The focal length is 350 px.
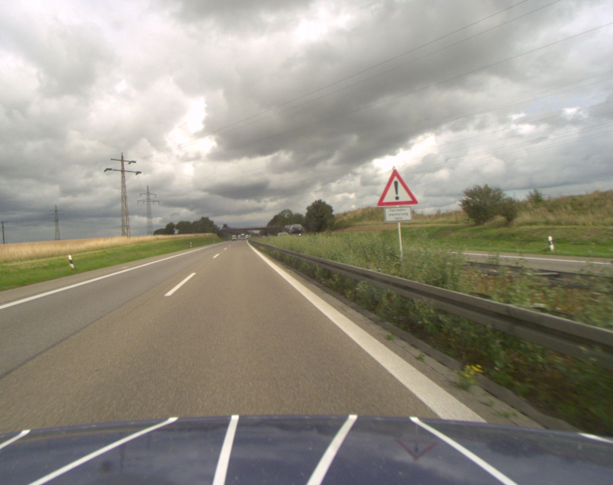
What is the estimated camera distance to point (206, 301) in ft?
29.0

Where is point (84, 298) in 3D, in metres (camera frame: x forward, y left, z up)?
(9.17, 6.57, -1.65)

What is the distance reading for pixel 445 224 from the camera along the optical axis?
3948cm

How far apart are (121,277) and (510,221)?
2874 cm

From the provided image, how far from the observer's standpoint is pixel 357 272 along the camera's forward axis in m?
8.66

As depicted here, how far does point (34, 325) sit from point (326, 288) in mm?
7611

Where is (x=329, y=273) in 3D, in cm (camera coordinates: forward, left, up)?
(1059, -53, -92)

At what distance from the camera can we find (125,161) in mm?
52988

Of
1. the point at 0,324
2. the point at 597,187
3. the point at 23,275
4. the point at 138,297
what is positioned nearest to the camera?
the point at 0,324

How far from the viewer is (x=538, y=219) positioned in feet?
102

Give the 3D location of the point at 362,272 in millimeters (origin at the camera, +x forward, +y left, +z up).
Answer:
(8632, -1194, -700)

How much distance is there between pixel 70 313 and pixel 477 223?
118 ft

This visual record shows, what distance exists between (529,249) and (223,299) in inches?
876

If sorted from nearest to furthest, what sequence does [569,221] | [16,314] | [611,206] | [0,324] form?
1. [0,324]
2. [16,314]
3. [569,221]
4. [611,206]

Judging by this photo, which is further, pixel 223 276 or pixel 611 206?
pixel 611 206

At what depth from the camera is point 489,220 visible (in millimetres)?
33828

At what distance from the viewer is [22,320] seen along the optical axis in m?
6.54

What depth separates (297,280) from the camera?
13014 mm

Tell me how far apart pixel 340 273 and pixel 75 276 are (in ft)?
44.3

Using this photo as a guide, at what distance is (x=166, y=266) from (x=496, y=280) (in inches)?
676

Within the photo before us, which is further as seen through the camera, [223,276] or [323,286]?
[223,276]

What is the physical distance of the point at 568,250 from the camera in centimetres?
2296

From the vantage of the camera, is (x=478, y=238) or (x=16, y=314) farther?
(x=478, y=238)
